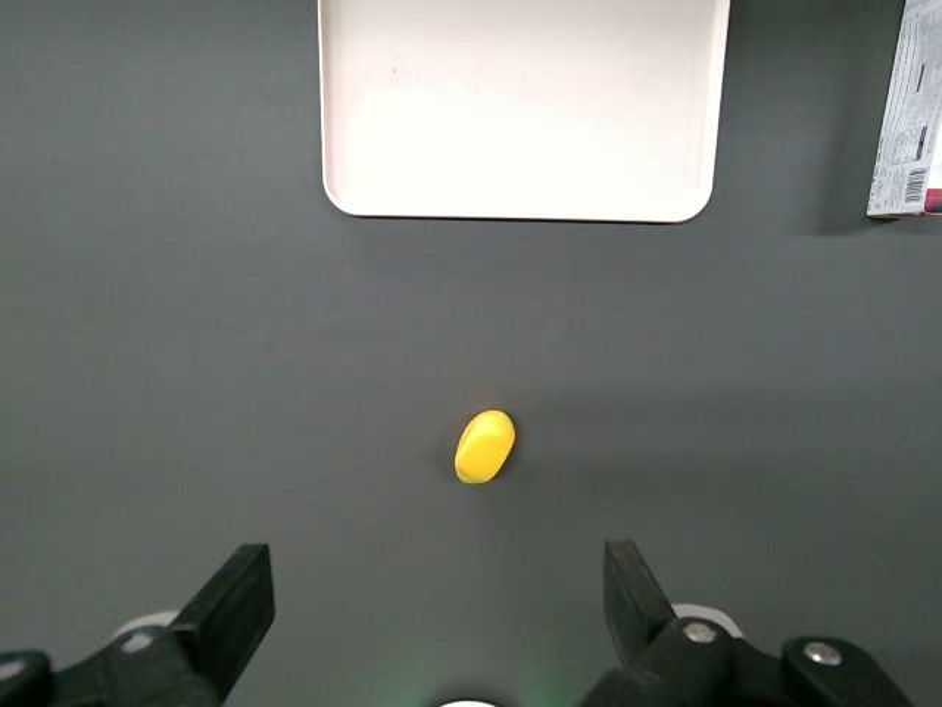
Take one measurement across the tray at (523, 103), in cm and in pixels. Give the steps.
True span ≈ 38.6 cm
Edges: (321, 111), (719, 111)
Span in the image = 719 - 321 = 398 px
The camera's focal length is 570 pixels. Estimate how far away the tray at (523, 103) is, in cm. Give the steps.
Depth = focal length × true span / span in the image = 570 × 38.6 / 398 = 55.3 cm
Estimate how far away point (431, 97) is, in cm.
55.8
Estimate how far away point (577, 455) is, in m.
0.622
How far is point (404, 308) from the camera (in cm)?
59.3
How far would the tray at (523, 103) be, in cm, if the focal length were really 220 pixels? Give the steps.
Depth = focal length × true span / span in the image = 220 × 38.6 / 398 = 21.3 cm
